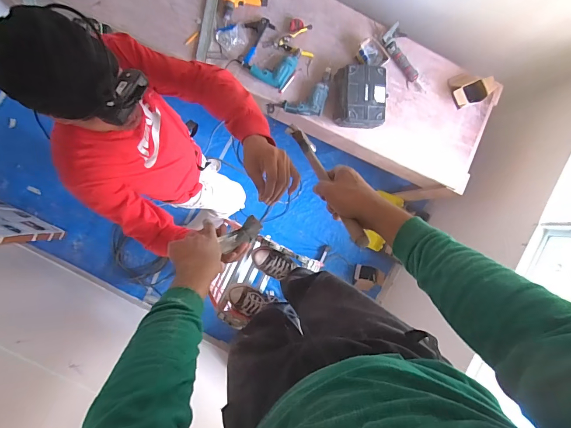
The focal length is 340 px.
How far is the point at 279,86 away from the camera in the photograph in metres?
1.507

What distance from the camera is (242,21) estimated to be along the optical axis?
4.930 feet

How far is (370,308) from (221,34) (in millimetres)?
1355

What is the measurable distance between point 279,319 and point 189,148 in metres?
0.657

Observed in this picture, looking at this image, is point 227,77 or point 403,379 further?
point 227,77

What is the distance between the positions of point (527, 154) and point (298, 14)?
1.272m

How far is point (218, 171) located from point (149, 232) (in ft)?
3.989

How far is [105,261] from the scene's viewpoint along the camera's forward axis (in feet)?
7.098

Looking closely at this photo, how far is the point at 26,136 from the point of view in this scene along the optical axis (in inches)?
74.82

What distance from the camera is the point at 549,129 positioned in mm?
1656

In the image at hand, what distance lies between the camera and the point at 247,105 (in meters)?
0.675

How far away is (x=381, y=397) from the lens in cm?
32.1

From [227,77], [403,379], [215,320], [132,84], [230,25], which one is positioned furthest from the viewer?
[230,25]

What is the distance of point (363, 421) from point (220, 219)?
1409 mm

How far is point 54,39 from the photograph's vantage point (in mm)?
516

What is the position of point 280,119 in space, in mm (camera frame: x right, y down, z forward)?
(-23, -479, 1706)

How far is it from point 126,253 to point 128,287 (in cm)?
20.9

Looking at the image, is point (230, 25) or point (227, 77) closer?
point (227, 77)

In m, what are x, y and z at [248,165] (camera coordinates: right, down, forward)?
(-0.066, -0.088, 0.603)

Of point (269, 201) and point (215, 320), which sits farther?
point (215, 320)

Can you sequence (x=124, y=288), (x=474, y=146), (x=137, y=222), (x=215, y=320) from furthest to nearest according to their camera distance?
1. (x=124, y=288)
2. (x=474, y=146)
3. (x=215, y=320)
4. (x=137, y=222)

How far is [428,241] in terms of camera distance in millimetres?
413

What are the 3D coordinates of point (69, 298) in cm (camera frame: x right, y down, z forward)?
(-115.7, 45.4, 180.1)
